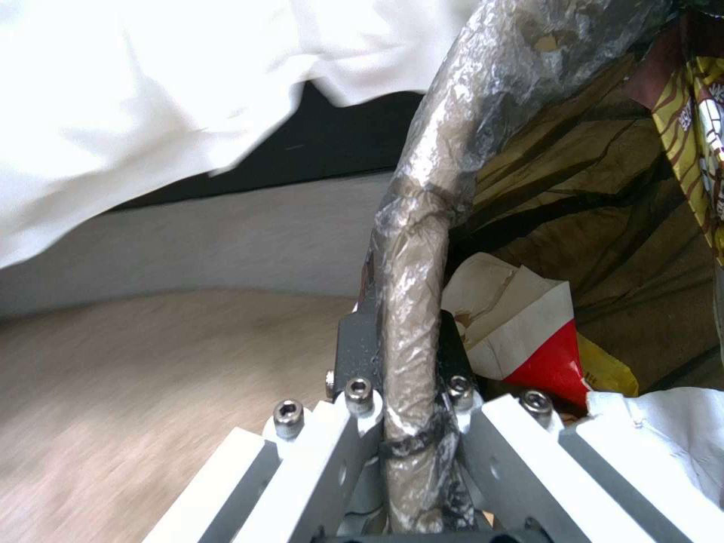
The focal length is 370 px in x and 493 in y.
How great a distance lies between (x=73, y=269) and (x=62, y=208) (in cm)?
26.8

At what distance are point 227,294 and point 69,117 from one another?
0.325 meters

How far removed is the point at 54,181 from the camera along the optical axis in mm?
357

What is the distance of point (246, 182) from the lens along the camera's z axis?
0.492 meters

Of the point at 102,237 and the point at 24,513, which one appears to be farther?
the point at 102,237

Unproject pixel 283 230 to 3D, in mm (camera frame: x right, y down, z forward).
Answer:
(-115, -48, 547)

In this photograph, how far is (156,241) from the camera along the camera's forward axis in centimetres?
58.0

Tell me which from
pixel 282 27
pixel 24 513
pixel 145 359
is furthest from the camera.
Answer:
pixel 145 359

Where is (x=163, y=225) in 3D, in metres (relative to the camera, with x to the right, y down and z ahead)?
(-0.305, -0.055, 0.563)

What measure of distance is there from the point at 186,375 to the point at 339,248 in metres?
0.264

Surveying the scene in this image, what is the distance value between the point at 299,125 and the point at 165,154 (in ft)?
0.479

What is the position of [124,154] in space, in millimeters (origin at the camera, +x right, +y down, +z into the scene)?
(-236, -89, 364)

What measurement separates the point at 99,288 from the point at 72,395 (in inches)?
6.08

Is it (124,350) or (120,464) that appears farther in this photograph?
(124,350)

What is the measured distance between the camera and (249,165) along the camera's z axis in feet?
1.551

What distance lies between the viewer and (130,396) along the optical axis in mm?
523

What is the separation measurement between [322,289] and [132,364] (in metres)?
0.300

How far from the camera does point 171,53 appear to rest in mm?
283

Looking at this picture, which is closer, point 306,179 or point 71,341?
point 306,179

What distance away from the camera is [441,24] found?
293 millimetres

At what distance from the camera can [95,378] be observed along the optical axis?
21.38 inches

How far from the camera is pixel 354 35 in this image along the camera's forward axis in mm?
325

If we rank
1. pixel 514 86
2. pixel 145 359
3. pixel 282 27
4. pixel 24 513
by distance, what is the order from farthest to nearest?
pixel 145 359 > pixel 24 513 > pixel 282 27 > pixel 514 86
